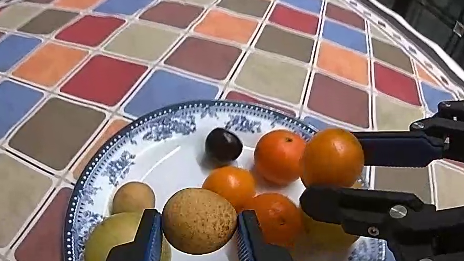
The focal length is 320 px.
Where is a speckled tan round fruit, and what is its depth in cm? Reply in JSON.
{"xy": [134, 196], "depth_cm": 19.6}
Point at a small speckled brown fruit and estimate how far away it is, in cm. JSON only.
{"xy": [197, 220], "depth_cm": 10.6}
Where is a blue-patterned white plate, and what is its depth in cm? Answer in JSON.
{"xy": [160, 151], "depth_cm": 24.2}
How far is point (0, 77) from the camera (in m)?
0.302
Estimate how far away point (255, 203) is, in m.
0.189
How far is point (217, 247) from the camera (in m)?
0.109
